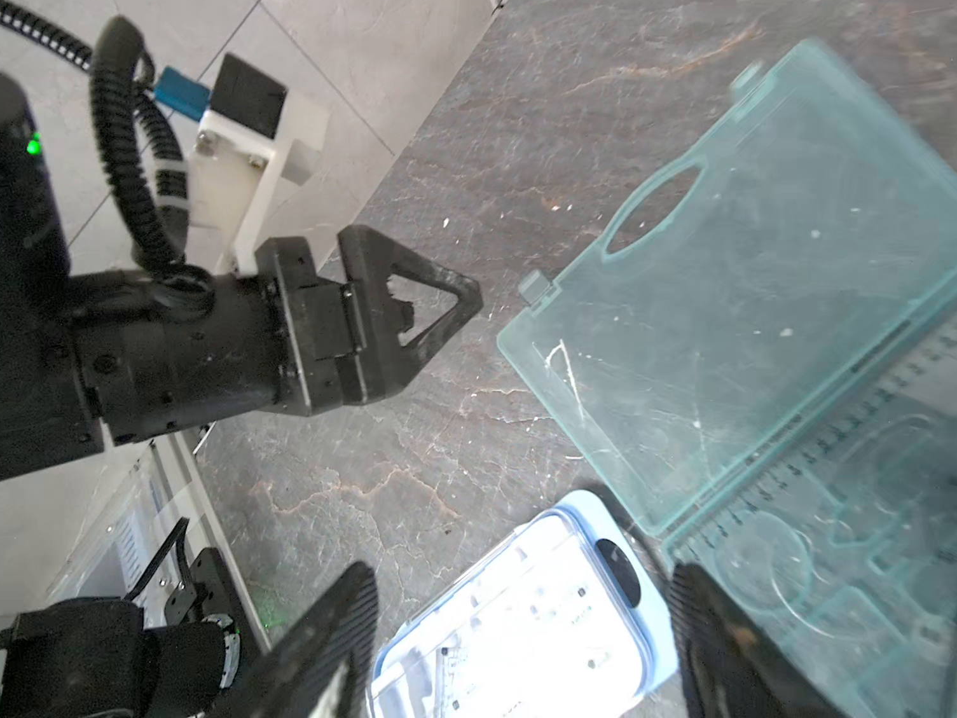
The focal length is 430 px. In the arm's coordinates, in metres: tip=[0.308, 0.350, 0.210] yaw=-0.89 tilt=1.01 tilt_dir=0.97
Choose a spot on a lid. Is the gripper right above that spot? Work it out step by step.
Lid: at (686, 340)
Spot straight below the gripper: (667, 579)
Error right in the image ≈ 0.033 m
Error up in the image ≈ 0.139 m
Image right, in the arm's axes = (cos(yaw), sin(yaw)) = (cos(-0.89), sin(-0.89)) = (0.629, -0.777)
Image up, in the arm's axes = (-sin(yaw), cos(yaw)) = (0.777, 0.629)
Move = error right · image right + error up · image up = 0.033 · (0.629, -0.777) + 0.139 · (0.777, 0.629) = (0.129, 0.062) m
New position = tip + move = (0.308, 0.350) + (0.129, 0.062) = (0.437, 0.412) m
Distance to move = √(0.129² + 0.062²) = 0.143 m
Lined up (within 0.02 m)? 0.143 ≥ 0.02, so no
